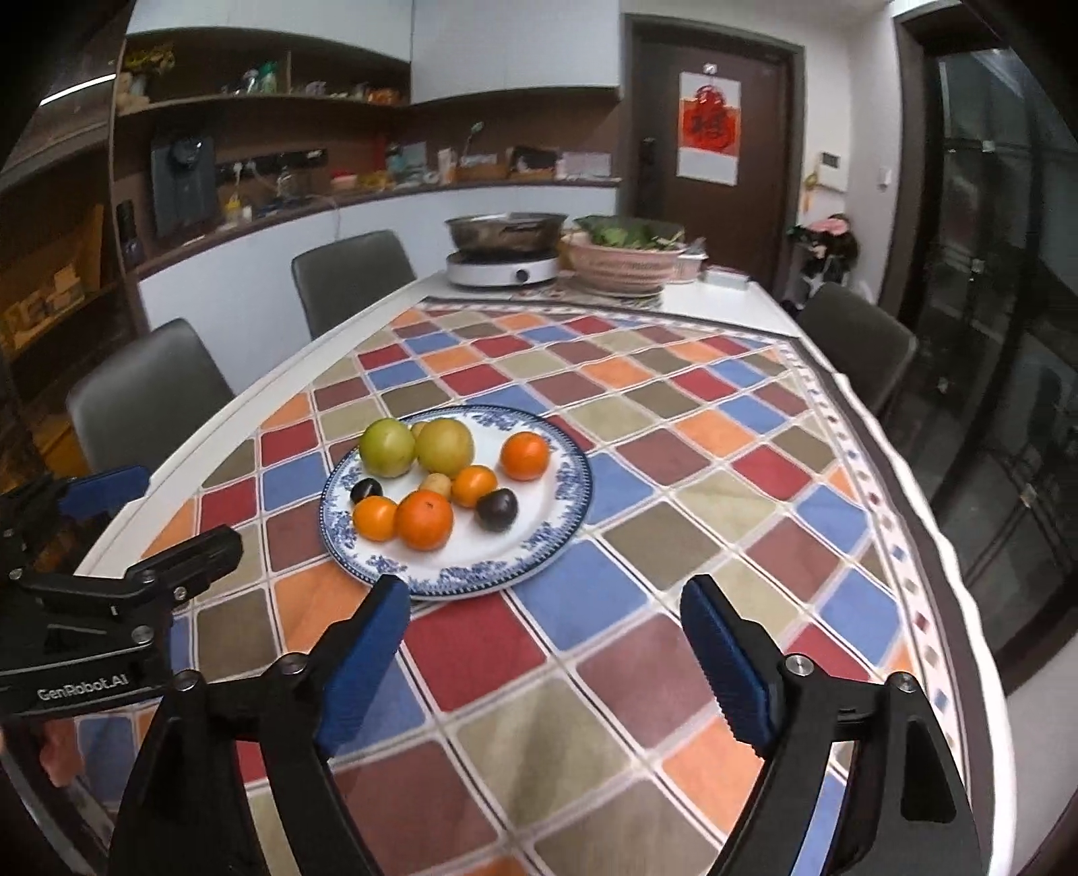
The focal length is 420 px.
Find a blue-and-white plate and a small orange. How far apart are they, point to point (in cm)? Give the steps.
Blue-and-white plate: at (477, 560), depth ≈ 26.9 cm
Small orange: at (424, 515), depth ≈ 26.6 cm
Offset in the image plane ≈ 4.6 cm
Depth offset = 26.9 - 26.6 = 0.3 cm
Total distance = sqrt(offset in the image plane^2 + depth offset^2) = sqrt(4.6^2 + 0.3^2) = 4.6 cm
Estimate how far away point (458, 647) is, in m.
0.225
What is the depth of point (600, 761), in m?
0.172
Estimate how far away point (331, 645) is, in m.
0.079
